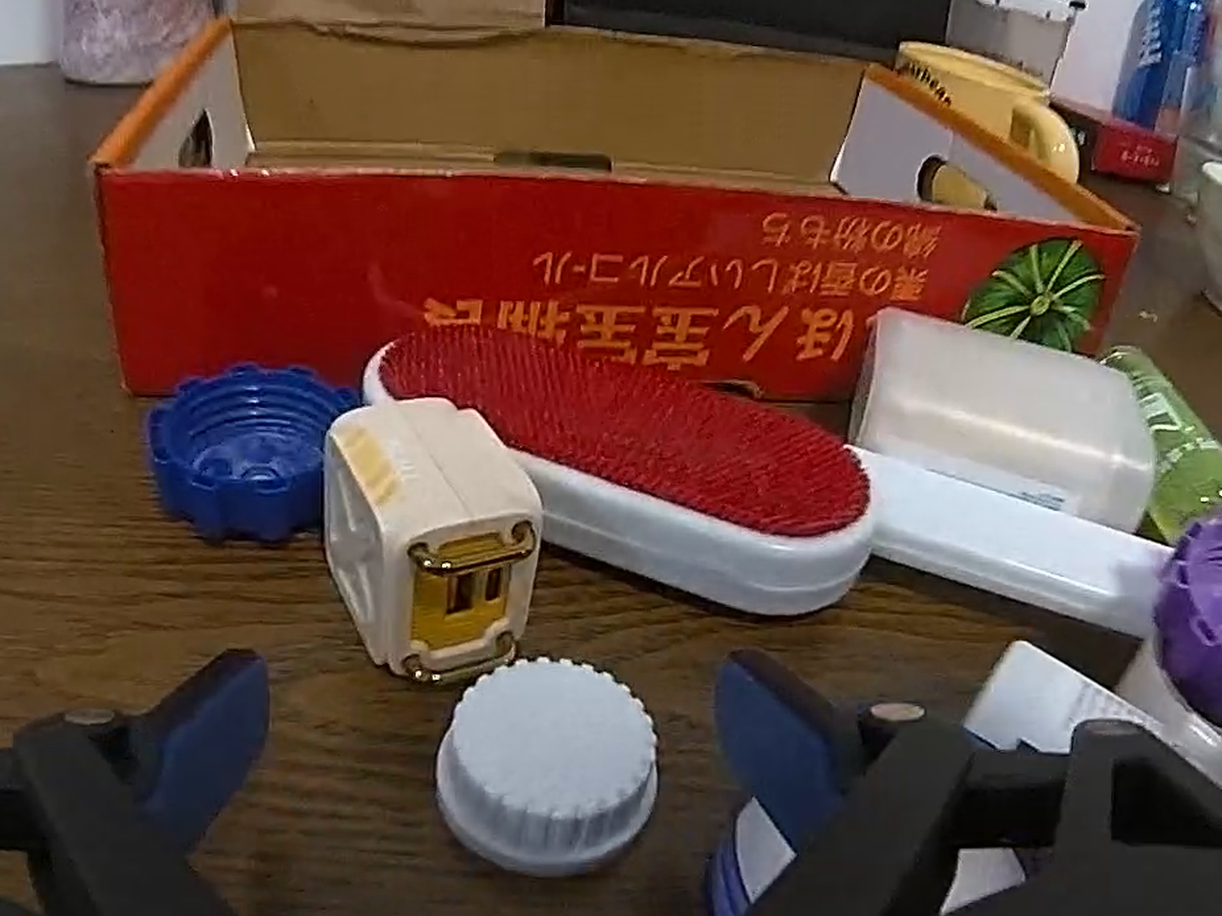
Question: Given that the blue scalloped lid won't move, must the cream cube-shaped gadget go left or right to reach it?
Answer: left

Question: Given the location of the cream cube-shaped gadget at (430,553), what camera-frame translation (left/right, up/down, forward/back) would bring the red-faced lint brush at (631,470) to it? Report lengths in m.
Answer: 0.042 left; 0.013 down; 0.039 back

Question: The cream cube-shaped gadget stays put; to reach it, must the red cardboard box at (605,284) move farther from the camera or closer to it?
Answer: closer

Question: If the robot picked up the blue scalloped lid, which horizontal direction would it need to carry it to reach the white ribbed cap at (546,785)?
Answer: right

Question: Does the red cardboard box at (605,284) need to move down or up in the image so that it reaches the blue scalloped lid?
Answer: down

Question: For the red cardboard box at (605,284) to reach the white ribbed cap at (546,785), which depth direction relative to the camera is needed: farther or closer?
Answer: closer

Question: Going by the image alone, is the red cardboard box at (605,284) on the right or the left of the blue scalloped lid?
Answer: right

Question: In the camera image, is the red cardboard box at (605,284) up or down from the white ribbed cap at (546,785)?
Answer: up

